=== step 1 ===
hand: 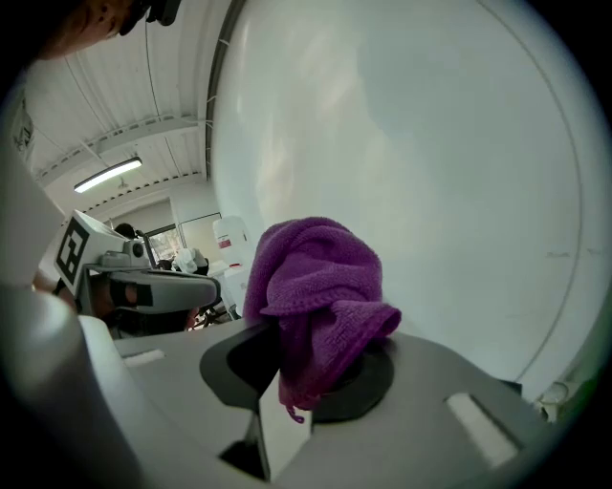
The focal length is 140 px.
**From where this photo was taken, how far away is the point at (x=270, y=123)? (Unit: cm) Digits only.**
44.9

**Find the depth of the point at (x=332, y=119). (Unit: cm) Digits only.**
26.0

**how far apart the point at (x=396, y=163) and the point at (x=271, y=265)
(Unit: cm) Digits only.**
25.2

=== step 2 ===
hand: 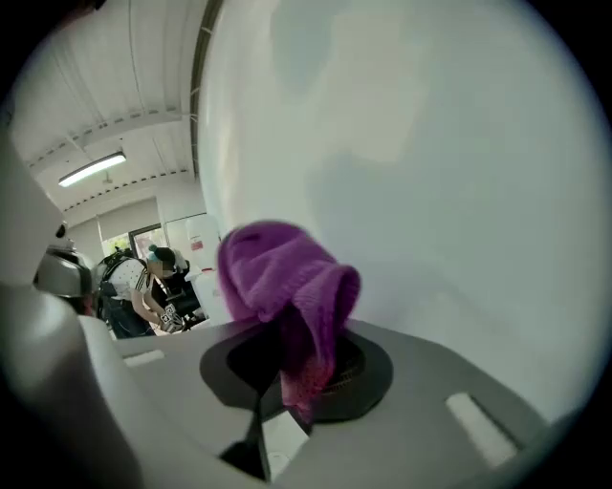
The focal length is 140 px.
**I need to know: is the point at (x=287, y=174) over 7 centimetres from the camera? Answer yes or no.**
Yes.

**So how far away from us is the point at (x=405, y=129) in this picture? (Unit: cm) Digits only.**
6.3

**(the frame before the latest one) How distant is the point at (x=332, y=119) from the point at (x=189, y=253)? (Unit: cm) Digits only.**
239.1

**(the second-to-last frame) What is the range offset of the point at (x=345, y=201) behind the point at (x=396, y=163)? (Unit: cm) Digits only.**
11.4

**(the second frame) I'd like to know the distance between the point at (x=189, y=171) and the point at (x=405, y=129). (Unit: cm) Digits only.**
427.1

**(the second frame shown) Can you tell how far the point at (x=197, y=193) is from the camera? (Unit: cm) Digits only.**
308.1

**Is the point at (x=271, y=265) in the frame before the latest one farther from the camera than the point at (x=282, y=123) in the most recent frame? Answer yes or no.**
No.

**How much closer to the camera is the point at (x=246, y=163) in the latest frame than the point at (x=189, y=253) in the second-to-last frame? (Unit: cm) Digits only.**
152.0

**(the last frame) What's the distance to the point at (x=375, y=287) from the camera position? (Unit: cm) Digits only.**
11.7

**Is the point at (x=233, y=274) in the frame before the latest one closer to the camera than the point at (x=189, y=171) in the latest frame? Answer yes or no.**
Yes.

